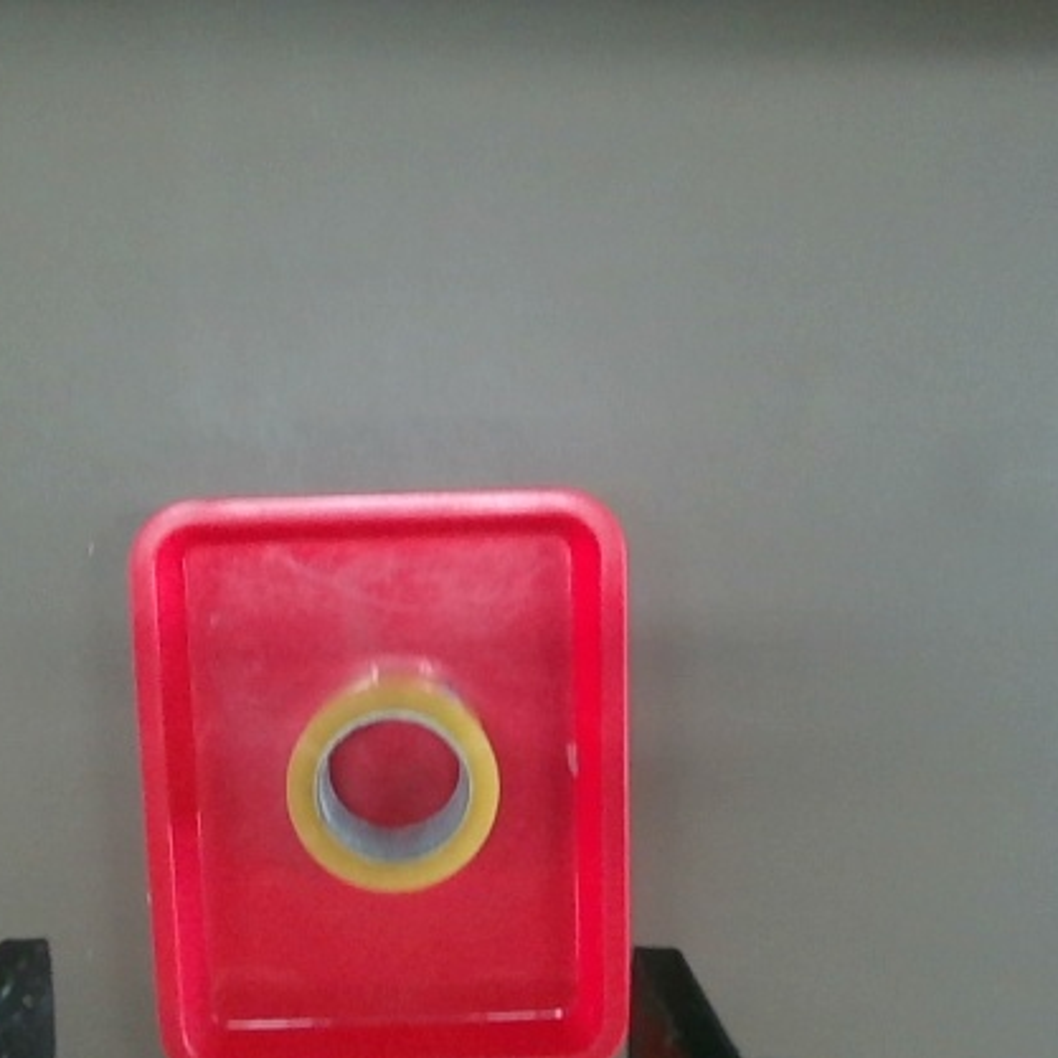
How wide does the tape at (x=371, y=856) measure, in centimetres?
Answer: About 11.1 cm.
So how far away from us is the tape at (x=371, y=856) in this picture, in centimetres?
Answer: About 52.5 cm.
